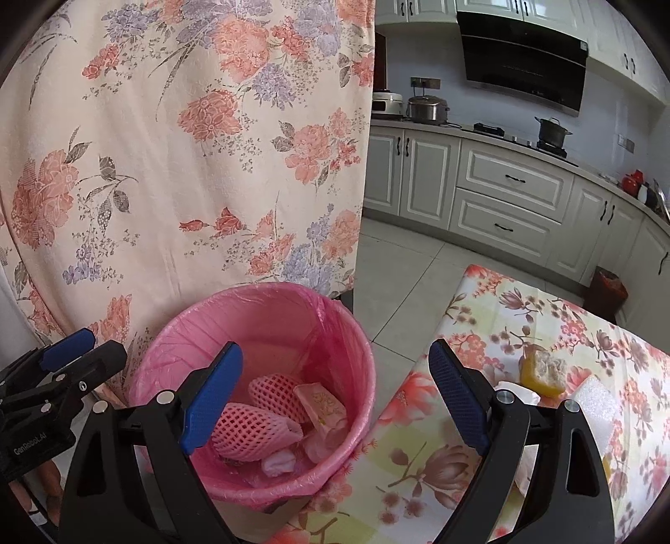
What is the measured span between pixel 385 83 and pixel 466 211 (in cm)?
131.1

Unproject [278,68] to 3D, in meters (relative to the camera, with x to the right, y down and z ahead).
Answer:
(-0.089, -0.319, 0.291)

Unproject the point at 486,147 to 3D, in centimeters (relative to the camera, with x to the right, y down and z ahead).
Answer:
(86.5, -74.3, 117.0)

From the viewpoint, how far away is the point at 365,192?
6.128 feet

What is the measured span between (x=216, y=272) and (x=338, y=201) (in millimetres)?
298

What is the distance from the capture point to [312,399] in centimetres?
31.9

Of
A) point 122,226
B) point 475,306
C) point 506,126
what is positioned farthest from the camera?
point 506,126

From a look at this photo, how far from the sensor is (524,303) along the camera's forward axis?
35.0cm

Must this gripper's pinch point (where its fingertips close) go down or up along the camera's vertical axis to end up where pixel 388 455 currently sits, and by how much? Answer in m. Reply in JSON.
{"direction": "down", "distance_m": 0.135}

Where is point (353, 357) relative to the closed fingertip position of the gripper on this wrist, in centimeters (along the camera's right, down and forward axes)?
(1.6, 4.6, 12.4)

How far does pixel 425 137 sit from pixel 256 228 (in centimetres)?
144.1

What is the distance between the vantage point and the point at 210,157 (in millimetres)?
275

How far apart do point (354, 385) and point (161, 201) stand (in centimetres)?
31.8

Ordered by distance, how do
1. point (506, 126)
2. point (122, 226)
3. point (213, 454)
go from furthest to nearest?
point (506, 126) > point (213, 454) > point (122, 226)

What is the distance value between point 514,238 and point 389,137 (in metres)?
1.038

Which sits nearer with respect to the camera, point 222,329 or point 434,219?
point 222,329

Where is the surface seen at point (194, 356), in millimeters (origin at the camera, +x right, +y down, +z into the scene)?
(-176, 99, 276)

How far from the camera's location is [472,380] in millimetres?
78

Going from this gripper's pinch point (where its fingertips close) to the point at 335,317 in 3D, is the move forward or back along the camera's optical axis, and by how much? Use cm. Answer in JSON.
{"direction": "forward", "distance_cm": 13.4}

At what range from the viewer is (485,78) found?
46.45 inches

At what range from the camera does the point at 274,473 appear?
25.9cm

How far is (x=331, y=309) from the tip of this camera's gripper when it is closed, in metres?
0.137

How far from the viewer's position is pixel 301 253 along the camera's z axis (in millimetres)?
498

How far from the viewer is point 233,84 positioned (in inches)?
9.52

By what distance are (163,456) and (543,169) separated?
166.9 centimetres

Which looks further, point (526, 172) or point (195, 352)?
point (526, 172)

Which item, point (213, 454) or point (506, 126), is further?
point (506, 126)
